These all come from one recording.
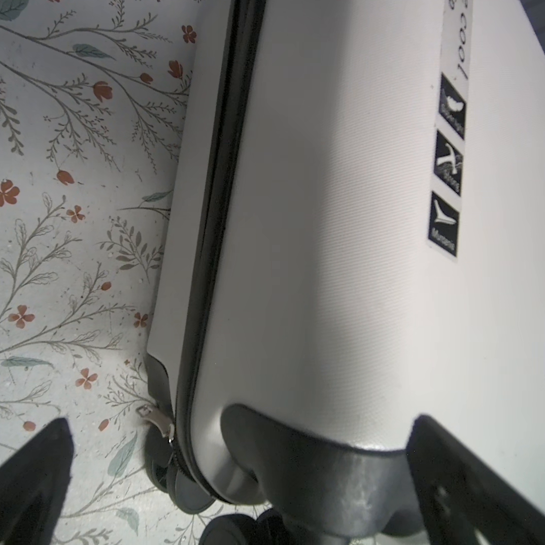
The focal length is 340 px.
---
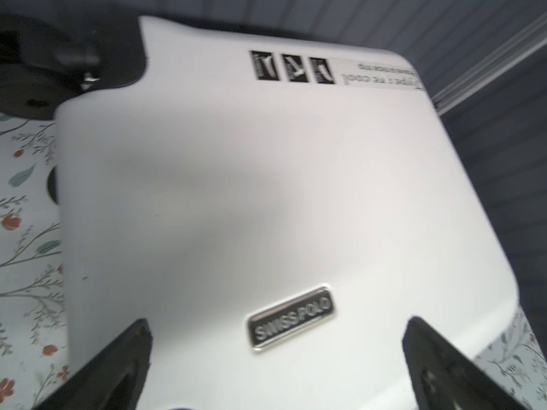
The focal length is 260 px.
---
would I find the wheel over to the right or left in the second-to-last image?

Left

